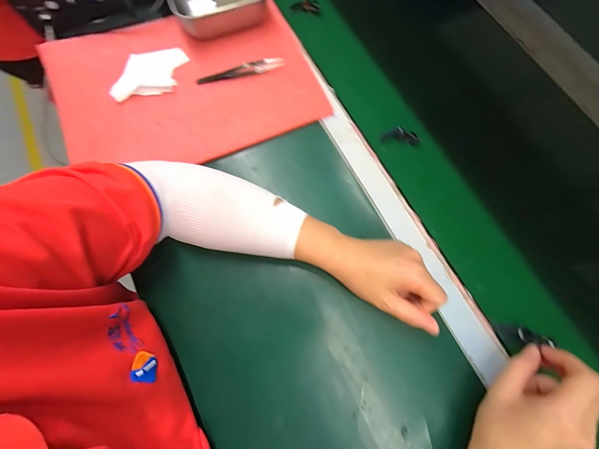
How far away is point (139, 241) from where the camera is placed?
255 millimetres

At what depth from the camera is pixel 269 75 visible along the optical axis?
38.7 cm

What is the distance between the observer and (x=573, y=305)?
47.9 cm

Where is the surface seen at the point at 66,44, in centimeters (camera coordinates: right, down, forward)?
(-32.6, -25.2, 38.2)

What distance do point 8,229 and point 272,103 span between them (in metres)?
0.305

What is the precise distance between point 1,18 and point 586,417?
41.97 inches

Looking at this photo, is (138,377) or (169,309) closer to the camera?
(138,377)

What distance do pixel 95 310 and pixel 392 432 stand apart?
0.976ft

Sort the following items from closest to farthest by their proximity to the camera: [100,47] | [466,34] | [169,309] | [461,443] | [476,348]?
[461,443], [476,348], [169,309], [100,47], [466,34]

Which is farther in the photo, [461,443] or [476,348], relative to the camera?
[476,348]

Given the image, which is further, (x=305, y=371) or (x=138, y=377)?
(x=305, y=371)

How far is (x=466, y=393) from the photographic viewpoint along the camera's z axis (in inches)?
11.02

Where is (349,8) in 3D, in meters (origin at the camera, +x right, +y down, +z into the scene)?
(0.124, -0.532, 0.674)

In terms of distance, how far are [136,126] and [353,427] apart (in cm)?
44.5

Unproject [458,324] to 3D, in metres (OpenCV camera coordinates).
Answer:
(0.177, 0.111, 0.303)

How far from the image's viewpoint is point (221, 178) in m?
0.299

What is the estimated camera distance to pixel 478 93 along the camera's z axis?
0.799m

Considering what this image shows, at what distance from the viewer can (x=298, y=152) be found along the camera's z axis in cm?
36.1

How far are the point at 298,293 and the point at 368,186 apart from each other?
0.523ft

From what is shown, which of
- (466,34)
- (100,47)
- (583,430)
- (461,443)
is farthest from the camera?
(466,34)

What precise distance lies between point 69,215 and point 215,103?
0.819 feet

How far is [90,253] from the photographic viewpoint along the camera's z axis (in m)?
0.220

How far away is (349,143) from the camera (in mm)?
365
